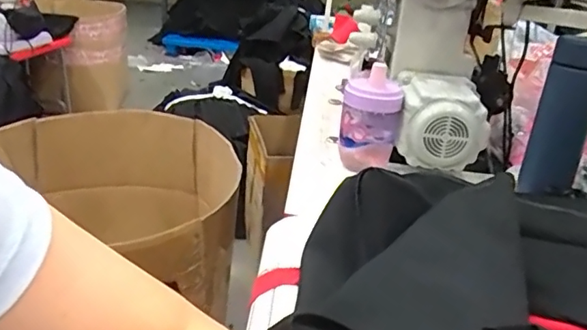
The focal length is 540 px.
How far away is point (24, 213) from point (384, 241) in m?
0.316

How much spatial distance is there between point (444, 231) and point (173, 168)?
1.228m

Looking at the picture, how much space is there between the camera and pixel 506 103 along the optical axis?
82.1cm

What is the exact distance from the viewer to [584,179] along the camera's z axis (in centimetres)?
77.2

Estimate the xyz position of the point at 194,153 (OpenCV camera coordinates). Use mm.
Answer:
(-285, -32, 1540)

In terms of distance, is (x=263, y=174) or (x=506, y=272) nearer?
(x=506, y=272)

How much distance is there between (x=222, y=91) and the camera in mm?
2319

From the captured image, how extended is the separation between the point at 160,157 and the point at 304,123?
0.787 m

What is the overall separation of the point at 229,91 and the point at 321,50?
0.831m

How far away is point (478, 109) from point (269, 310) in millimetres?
412

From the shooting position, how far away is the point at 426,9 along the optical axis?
2.684 ft

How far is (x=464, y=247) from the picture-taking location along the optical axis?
46.5 centimetres

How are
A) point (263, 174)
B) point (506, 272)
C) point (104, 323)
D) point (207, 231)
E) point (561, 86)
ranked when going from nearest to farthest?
1. point (104, 323)
2. point (506, 272)
3. point (561, 86)
4. point (207, 231)
5. point (263, 174)

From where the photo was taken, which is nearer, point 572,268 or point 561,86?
point 572,268

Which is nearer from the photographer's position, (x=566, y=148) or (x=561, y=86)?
(x=561, y=86)

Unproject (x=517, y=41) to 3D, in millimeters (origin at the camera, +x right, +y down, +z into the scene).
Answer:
(357, -196, 853)

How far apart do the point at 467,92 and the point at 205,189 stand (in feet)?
3.107

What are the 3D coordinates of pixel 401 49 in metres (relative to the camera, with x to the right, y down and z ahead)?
(0.174, -0.187, 0.868)

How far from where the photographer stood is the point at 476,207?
502 mm

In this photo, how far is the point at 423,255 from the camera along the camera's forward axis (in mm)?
452

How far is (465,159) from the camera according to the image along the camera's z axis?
2.452 ft

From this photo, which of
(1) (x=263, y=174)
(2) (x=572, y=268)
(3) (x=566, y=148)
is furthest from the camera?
(1) (x=263, y=174)

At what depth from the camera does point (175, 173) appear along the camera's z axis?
5.265 ft
